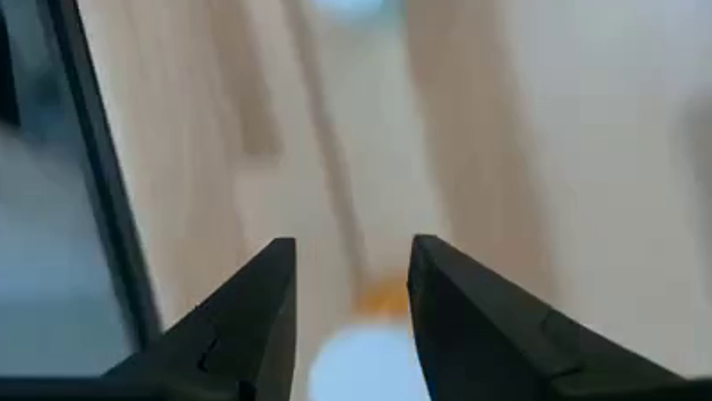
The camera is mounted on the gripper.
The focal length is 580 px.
Could you figure out which of the spot at 501,375 and the spot at 215,185 is farther away? Answer in a sentence. -> In terms of distance to the camera, between the spot at 501,375 and the spot at 215,185 the larger belongs to the spot at 215,185.
What distance is the spot at 412,52 from the camera at? Answer in a sentence. -> The spot at 412,52 appears at a camera distance of 0.231 meters.
Distance between the spot at 215,185 and the spot at 176,56 please
Answer in a sentence. -> The 3D distance between the spot at 215,185 and the spot at 176,56 comes to 0.060 meters.
Give me the depth of the spot at 176,56. Answer in a sentence. -> The distance from the camera to the spot at 176,56 is 0.249 meters.
